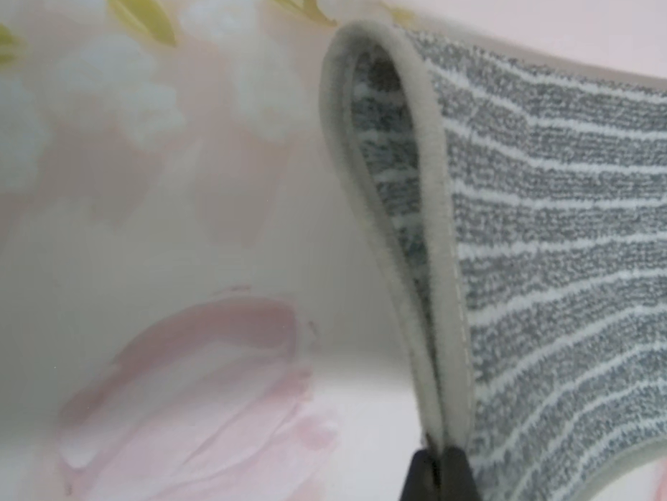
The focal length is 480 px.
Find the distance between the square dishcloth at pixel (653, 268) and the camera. About 171 millimetres.
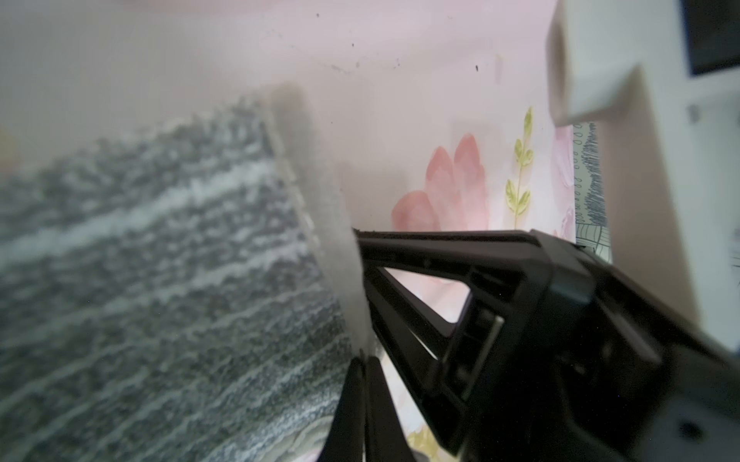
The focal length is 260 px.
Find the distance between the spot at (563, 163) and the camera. About 307 millimetres.
